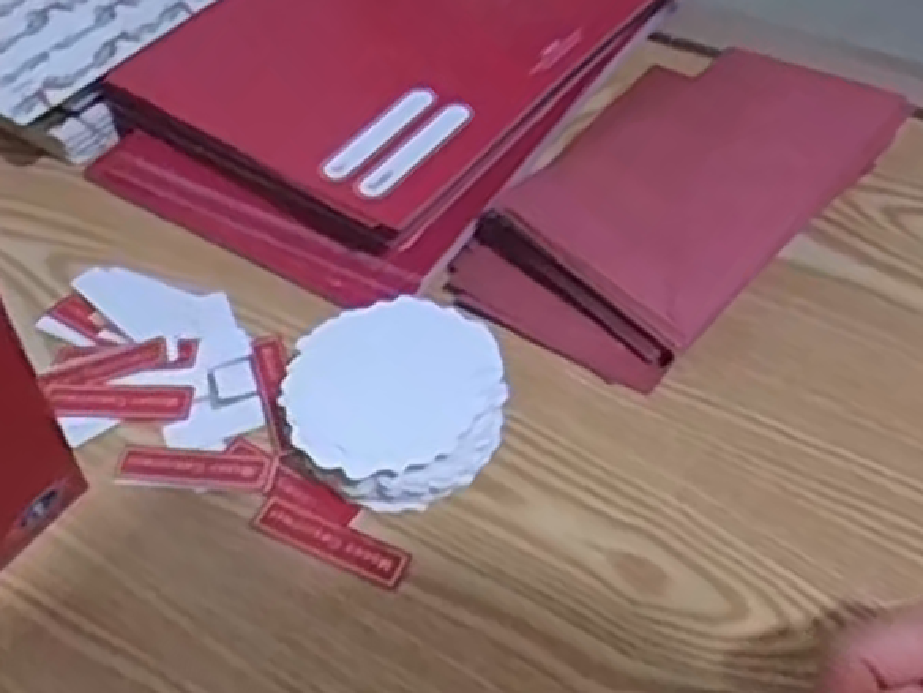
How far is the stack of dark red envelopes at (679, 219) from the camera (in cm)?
49.5
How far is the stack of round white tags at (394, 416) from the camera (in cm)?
42.6
